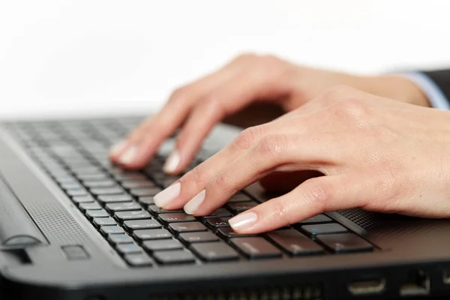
A ruler laid along the laptop side port at pixel (367,286) would read about 0.015 metres.
The distance from the camera to the laptop side port at pixel (367,286) comes out to 0.486 metres.
The z-distance from the camera to the black key at pixel (295,242) is 0.509 metres.
